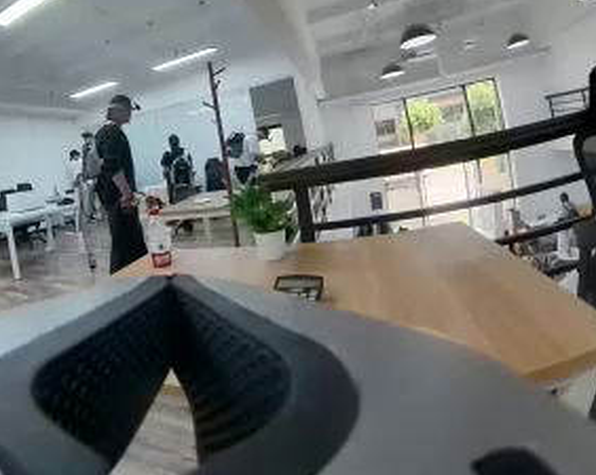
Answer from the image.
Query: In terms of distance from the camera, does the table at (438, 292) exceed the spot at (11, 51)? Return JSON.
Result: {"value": false}
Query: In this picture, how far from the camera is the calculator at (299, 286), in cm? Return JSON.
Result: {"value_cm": 80.5}
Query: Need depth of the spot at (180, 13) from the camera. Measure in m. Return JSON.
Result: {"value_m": 4.237}
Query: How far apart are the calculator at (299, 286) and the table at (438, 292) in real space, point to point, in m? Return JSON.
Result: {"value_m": 0.320}
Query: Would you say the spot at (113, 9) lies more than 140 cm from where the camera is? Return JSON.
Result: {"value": true}
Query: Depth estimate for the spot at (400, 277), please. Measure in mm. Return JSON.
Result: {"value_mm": 914}
